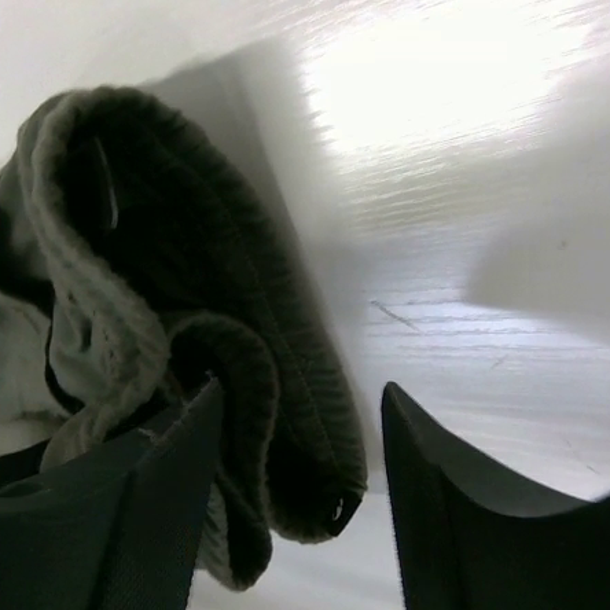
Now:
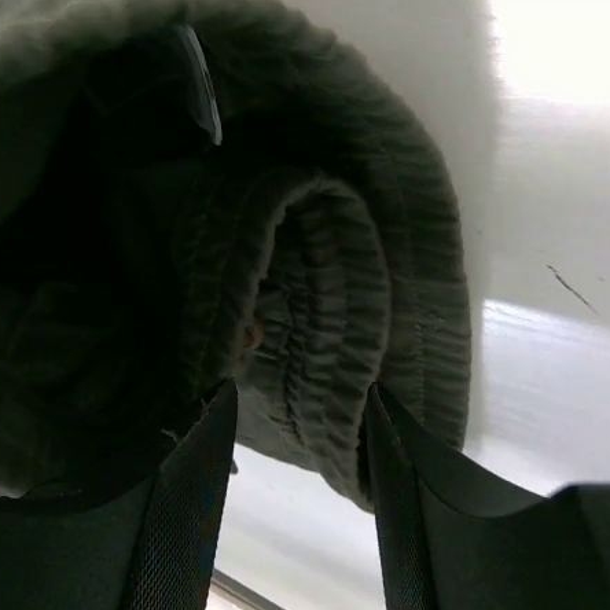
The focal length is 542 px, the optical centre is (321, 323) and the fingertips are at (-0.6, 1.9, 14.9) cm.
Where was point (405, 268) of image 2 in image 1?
[272, 326]
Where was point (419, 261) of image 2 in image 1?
[278, 317]
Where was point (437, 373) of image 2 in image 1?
[326, 409]
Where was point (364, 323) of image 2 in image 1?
[261, 378]
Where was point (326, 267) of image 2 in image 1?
[219, 346]
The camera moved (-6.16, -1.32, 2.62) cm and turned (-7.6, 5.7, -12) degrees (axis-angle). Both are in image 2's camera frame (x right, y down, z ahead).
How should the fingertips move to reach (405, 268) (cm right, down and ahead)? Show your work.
Same point in image 1: (272, 326)
Lens distortion: small
Corrected for the turn = (272, 326) rotated by (7.6, -5.7, 12) degrees = (225, 237)
Disparity in x = 225 - 405 = -180 px
Pixels from centre = 225 - 321 = -96 px
Depth = (focal length · move right - pixels from centre · move ahead) / disparity = (542 · (-6.16) - (-96) · 2.62) / (-180) = (-3338.72 - (-251.52)) / (-180) = -3087.2 / (-180) = 17.2 cm
Right of the camera = (x - centre x) · depth / focal length = (405 - 321) · 17.2 / 542 = 2.7 cm
Down from the camera = (y - centre y) · depth / focal length = (268 - 323) · 17.2 / 542 = -1.7 cm
Offset = (right, down, depth) - fingertips = (2.7, -1.7, 17.2) - (-0.6, 1.9, 14.9) = (3.3, -3.6, 2.3) cm
Would the fingertips close on that exact spot? no
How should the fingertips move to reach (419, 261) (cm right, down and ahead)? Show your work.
Same point in image 1: (278, 317)
Lens distortion: small
Corrected for the turn = (278, 317) rotated by (7.6, -5.7, 12) degrees = (233, 230)
Disparity in x = 233 - 419 = -186 px
Pixels from centre = 233 - 321 = -88 px
Depth = (focal length · move right - pixels from centre · move ahead) / disparity = (542 · (-6.16) - (-88) · 2.62) / (-186) = (-3338.72 - (-230.56)) / (-186) = -3108.16 / (-186) = 16.7 cm
Right of the camera = (x - centre x) · depth / focal length = (419 - 321) · 16.7 / 542 = 3.0 cm
Down from the camera = (y - centre y) · depth / focal length = (261 - 323) · 16.7 / 542 = -1.9 cm
Offset = (right, down, depth) - fingertips = (3.0, -1.9, 16.7) - (-0.6, 1.9, 14.9) = (3.6, -3.8, 1.8) cm
Would the fingertips close on that exact spot? no
